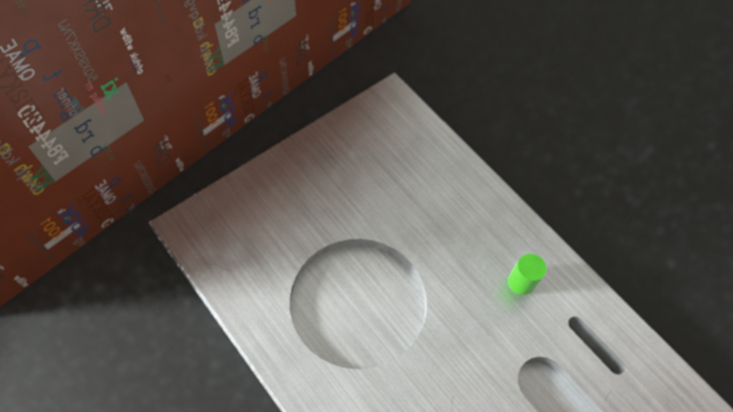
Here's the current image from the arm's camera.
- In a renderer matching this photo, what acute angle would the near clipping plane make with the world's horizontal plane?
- 28°
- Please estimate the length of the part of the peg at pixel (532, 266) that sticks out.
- 1.3 cm
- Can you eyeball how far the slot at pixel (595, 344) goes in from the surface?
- 0.8 cm
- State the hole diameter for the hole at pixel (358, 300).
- 4.3 cm
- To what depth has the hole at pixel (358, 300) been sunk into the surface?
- 0.5 cm
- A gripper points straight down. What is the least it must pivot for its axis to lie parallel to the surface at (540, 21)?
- 90°
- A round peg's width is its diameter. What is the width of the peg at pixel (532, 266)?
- 0.9 cm
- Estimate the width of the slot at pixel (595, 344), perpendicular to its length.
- 0.5 cm
